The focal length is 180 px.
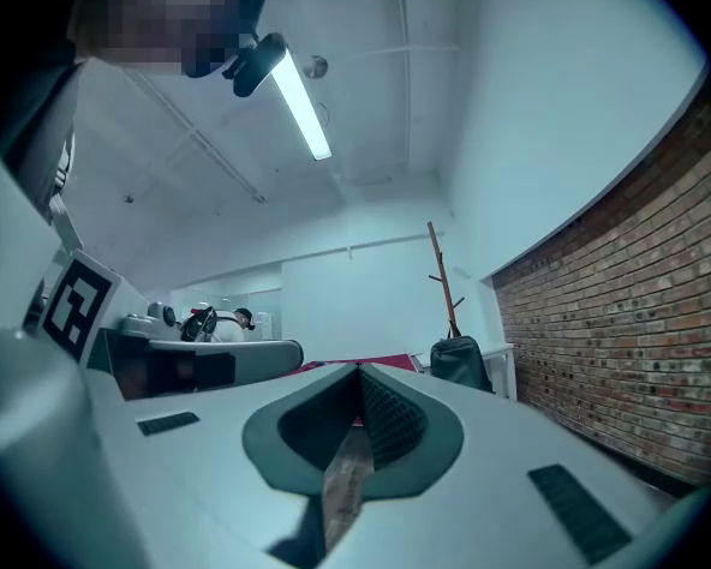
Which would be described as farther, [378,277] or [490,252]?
[378,277]

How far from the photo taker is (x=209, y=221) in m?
3.112

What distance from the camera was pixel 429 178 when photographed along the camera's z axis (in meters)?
2.302

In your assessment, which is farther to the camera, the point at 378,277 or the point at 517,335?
the point at 378,277

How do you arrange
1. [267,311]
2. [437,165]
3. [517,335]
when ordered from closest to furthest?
[517,335] < [437,165] < [267,311]

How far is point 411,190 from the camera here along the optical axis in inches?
91.19

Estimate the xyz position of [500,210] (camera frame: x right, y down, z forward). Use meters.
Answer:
(1.193, -0.606, 1.187)

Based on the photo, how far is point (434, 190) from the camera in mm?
2249

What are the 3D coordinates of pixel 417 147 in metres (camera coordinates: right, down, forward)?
(0.775, -1.743, 1.888)

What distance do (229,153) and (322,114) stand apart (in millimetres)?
1371

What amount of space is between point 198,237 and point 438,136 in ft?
15.122

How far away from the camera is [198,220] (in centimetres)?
324.0

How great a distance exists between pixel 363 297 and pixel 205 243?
3304 millimetres

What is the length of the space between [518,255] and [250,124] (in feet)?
9.951

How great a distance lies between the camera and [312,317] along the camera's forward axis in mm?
2253

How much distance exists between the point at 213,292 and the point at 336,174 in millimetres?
3119

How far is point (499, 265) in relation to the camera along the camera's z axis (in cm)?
138.0

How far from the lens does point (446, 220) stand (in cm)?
212.9

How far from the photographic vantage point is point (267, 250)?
8.533 feet

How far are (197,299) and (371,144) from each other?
13.914 feet

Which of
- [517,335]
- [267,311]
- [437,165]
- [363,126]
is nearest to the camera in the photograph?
[517,335]

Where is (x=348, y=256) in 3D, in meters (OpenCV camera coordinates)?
(-0.087, -0.365, 2.323)

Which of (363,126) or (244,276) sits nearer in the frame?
(363,126)
